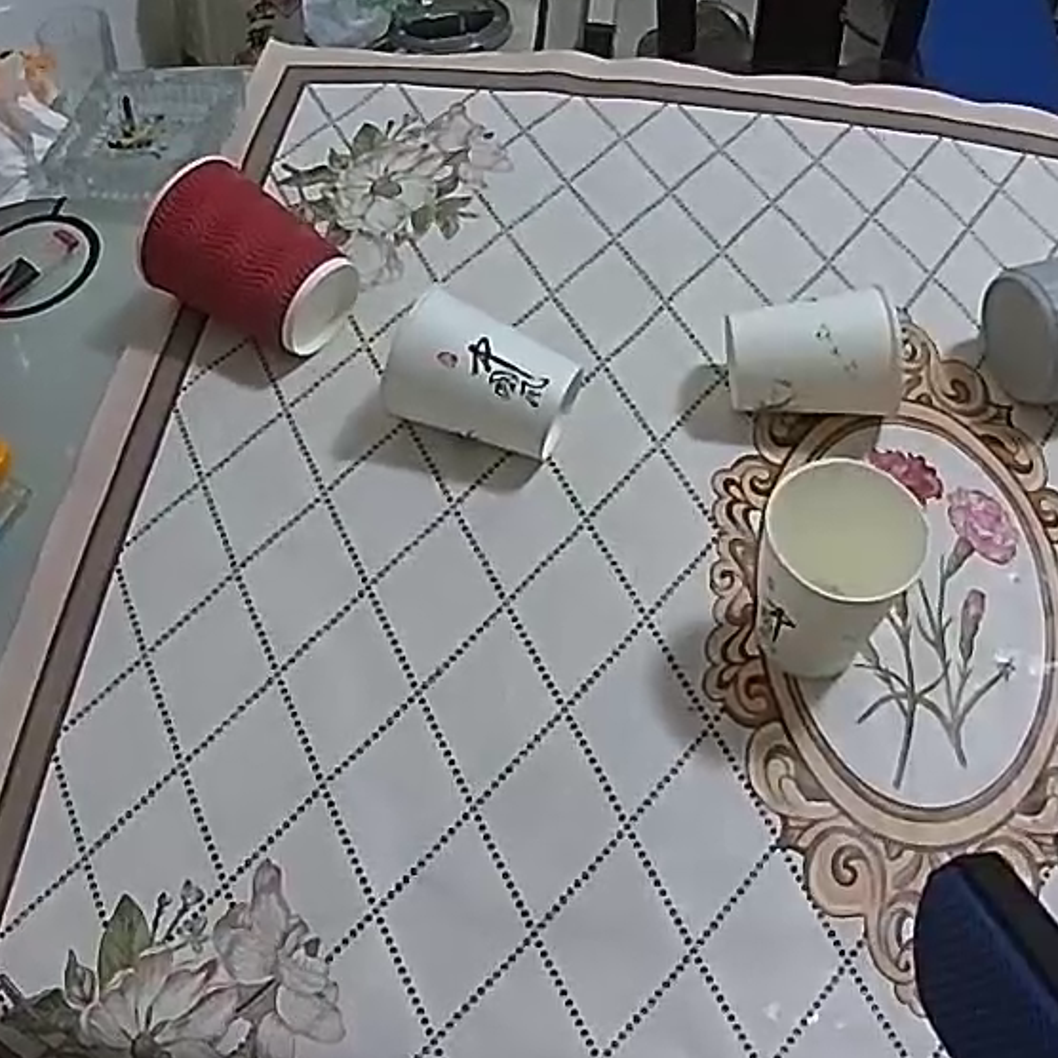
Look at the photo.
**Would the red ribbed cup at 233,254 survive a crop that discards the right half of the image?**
yes

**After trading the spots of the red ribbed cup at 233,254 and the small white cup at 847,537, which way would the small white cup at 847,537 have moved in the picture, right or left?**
left

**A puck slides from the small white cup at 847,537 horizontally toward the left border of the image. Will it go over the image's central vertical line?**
yes

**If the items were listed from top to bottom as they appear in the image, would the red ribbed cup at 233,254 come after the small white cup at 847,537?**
no

